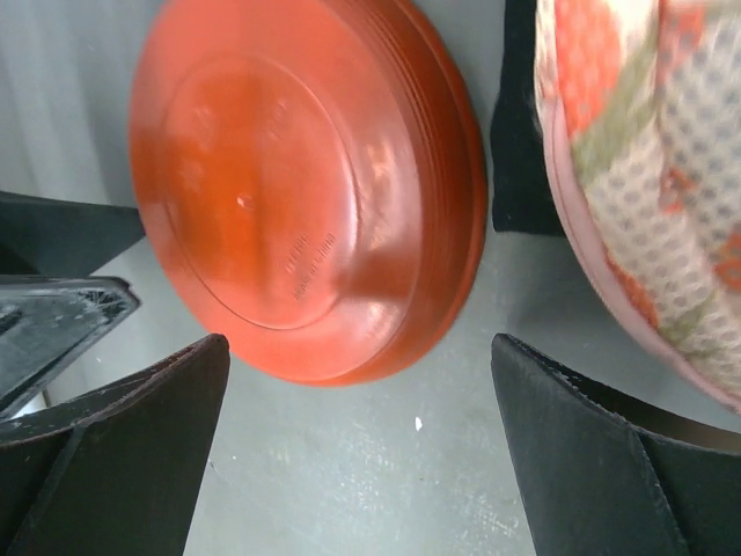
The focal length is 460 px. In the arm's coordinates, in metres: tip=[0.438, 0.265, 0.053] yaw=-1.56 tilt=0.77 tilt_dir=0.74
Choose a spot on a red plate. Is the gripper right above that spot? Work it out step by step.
Red plate: pixel (307, 161)
Spot straight below the gripper: (373, 333)
Offset right in the picture ≈ -0.021 m
Offset up in the picture ≈ 0.057 m
Picture right, in the arm's axes = (cos(yaw), sin(yaw)) = (cos(-1.56), sin(-1.56)) = (0.011, -1.000)
Picture up, in the arm's axes = (-sin(yaw), cos(yaw)) = (1.000, 0.011)
Move = offset right × picture right + offset up × picture up = -0.021 × (0.011, -1.000) + 0.057 × (1.000, 0.011) = (0.057, 0.022) m
New position = tip + move = (0.438, 0.265) + (0.057, 0.022) = (0.495, 0.287) m
Length of the move = √(0.057² + 0.022²) = 0.061 m
Lined up (within 0.02 m)? 0.061 ≥ 0.02, so no
